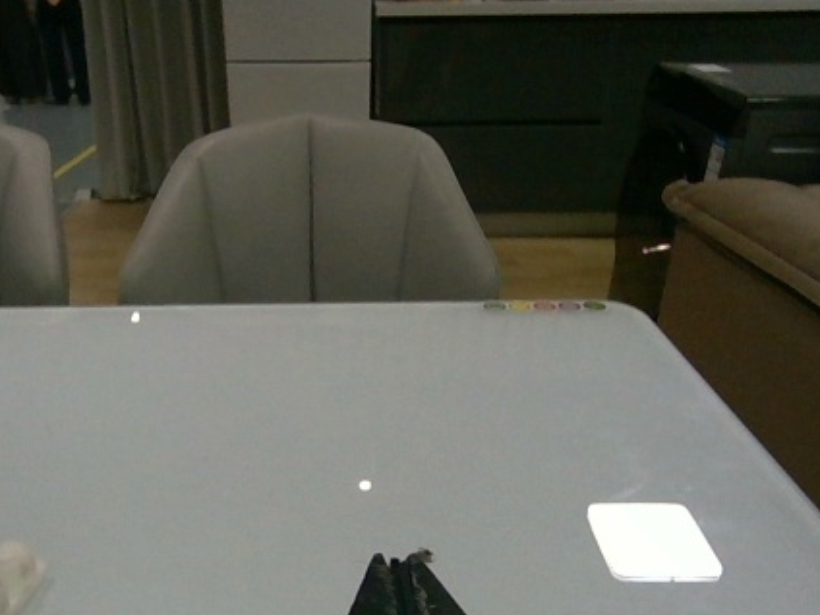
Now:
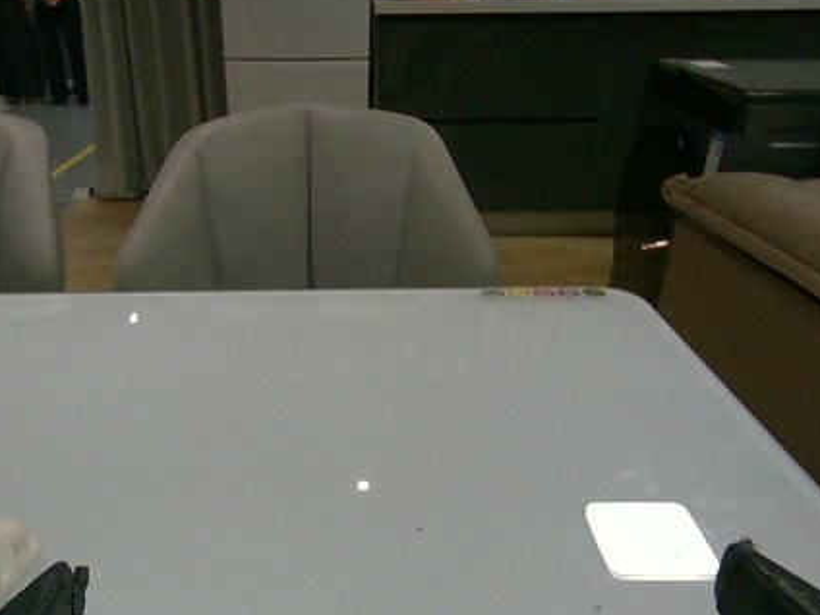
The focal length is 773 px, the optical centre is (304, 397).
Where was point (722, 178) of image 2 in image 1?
[723, 184]
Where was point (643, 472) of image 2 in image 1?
[641, 491]
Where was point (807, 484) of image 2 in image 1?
[804, 503]
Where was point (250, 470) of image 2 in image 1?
[254, 489]
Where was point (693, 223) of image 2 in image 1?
[694, 229]
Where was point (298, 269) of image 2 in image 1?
[301, 279]
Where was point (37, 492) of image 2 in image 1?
[44, 511]
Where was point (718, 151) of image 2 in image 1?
[719, 157]
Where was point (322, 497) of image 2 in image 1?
[324, 517]
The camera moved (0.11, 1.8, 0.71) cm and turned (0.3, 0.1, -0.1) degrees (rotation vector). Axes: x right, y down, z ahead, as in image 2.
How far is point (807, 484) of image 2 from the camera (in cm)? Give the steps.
Match in image 1: (804, 503)
Lens distortion: small
Without the rotation = (804, 503) rotated by (-0.3, -0.1, 0.1) degrees = (802, 508)
Parallax in y = 508 - 484 = 24 px
Pixels from centre = 508 - 397 = 111 px
Depth = (focal length × move down - pixels from centre × move ahead) / parallax = (773 × 1.8 - 111 × 0.71) / 24 = (1391.4 - 78.81) / 24 = 1312.59 / 24 = 54.7 cm
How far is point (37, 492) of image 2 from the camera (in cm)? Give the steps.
Match in image 1: (44, 511)
Lens distortion: small
Without the rotation = (44, 511) rotated by (-0.3, -0.1, 0.1) degrees = (42, 515)
Parallax in y = 515 - 492 = 23 px
Pixels from centre = 515 - 397 = 118 px
Depth = (focal length × move down - pixels from centre × move ahead) / parallax = (773 × 1.8 - 118 × 0.71) / 23 = (1391.4 - 83.78) / 23 = 1307.62 / 23 = 56.9 cm
